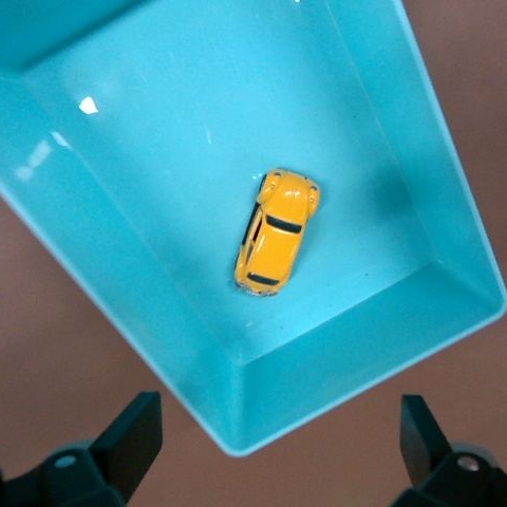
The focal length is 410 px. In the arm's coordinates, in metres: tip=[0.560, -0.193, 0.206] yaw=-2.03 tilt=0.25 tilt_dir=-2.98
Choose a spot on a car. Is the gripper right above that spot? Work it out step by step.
Car: pixel (275, 231)
Where the gripper would land: (263, 262)
Error right in the picture ≈ 0.010 m
Error up in the picture ≈ 0.025 m
Picture right, in the arm's axes = (cos(yaw), sin(yaw)) = (cos(-2.03), sin(-2.03)) = (-0.443, -0.896)
Picture up, in the arm's axes = (-sin(yaw), cos(yaw)) = (0.896, -0.443)
Move = error right * picture right + error up * picture up = 0.010 * (-0.443, -0.896) + 0.025 * (0.896, -0.443) = (0.018, -0.020) m
New position = tip + move = (0.560, -0.193) + (0.018, -0.020) = (0.578, -0.213) m
Length of the move = sqrt(0.018^2 + (-0.020)^2) = 0.027 m
Lined up (within 0.02 m)? 0.027 >= 0.02, so no
